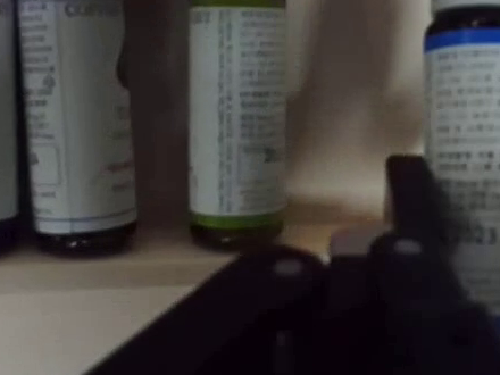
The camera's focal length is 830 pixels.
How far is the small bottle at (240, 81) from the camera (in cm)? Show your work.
Physical span ≈ 2.2 cm
Edge pixels: (190, 81), (284, 81)
Apparent span = 284 - 190 = 94 px
Depth = focal length × physical span / apparent span = 830 × 2.2 / 94 = 19.4 cm
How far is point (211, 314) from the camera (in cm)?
10.8
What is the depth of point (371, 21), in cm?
22.8
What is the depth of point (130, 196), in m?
0.20
